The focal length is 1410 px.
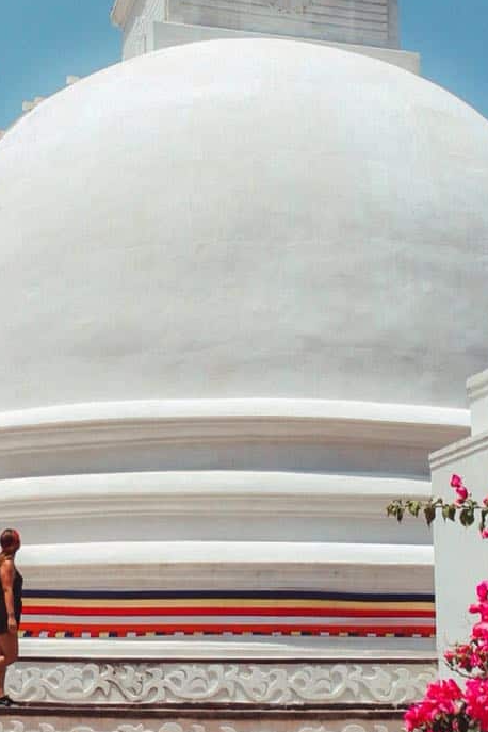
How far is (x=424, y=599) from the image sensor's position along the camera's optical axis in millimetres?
14224

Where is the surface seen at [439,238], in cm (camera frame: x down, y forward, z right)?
(-145, 1593, 222)

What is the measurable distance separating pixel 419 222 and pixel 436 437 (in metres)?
2.60

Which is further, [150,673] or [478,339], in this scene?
[478,339]

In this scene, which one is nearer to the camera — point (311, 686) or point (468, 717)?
point (468, 717)

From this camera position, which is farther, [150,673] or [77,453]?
[77,453]

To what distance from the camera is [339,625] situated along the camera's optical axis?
45.7 feet

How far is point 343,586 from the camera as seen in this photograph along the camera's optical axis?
1410cm

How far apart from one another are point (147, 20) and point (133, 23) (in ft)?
4.63

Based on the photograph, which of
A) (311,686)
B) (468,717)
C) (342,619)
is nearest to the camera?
(468,717)

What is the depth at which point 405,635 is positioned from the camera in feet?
46.1

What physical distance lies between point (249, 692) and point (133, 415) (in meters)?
3.84

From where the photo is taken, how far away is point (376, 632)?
14005 millimetres

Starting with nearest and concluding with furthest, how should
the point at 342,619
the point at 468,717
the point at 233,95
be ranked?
the point at 468,717, the point at 342,619, the point at 233,95

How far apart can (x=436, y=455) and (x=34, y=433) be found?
457 cm

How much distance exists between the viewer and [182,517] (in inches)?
573

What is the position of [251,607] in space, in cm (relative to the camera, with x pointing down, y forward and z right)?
(234, 1397, 8)

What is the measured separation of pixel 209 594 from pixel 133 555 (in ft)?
2.83

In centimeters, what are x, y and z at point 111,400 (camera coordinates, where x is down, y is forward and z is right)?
(35, 1508, -141)

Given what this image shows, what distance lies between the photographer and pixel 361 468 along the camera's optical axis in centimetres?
1481

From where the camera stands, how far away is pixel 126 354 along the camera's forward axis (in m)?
15.2

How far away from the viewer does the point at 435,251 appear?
1581cm

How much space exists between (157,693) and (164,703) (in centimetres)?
15
